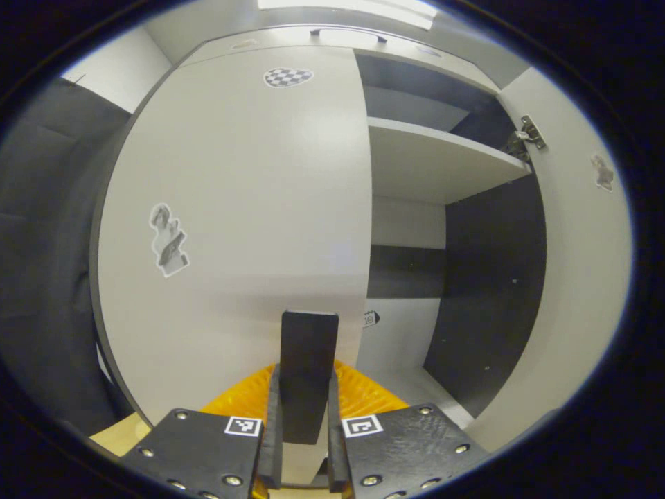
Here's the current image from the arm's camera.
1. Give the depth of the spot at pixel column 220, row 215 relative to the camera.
Depth: 5.4 in.
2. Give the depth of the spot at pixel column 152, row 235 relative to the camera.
Depth: 5.2 in.
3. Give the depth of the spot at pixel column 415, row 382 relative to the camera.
Depth: 15.4 in.
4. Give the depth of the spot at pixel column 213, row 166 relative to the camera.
Depth: 5.4 in.
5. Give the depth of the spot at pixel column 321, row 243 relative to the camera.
Depth: 5.6 in.
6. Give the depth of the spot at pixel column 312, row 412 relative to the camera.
Depth: 3.8 in.
